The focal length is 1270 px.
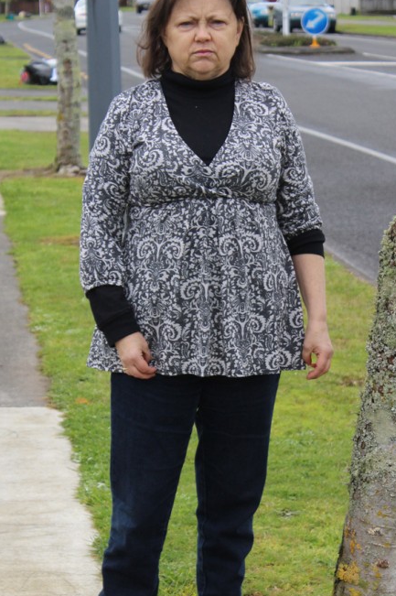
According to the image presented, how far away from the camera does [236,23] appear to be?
310 cm

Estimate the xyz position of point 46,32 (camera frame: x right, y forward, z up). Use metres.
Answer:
(-6.79, 57.34, 11.86)

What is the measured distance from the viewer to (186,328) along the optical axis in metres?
2.98

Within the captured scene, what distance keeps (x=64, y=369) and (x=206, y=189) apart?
144 inches

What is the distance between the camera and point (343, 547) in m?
3.20

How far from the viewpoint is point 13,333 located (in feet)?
24.1

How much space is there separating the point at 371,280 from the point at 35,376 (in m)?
2.92

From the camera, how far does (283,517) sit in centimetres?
453

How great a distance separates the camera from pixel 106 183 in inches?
119

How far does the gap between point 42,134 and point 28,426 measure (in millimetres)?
12430

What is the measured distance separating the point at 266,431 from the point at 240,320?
1.11ft

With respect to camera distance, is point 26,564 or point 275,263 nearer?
point 275,263

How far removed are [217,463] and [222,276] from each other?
1.62 feet

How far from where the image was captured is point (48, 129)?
18378 mm

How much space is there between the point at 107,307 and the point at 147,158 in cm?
36

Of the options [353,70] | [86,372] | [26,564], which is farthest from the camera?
[353,70]

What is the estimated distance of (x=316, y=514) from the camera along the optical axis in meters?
4.53

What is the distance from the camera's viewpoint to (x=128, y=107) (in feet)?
9.99

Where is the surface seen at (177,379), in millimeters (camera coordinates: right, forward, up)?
(-48, 3019, -193)

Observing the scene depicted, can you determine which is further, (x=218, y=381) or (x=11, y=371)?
(x=11, y=371)

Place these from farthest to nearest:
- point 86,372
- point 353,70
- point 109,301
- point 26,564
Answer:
point 353,70 > point 86,372 > point 26,564 > point 109,301

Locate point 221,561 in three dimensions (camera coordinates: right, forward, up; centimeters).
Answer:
(6, 323, -67)
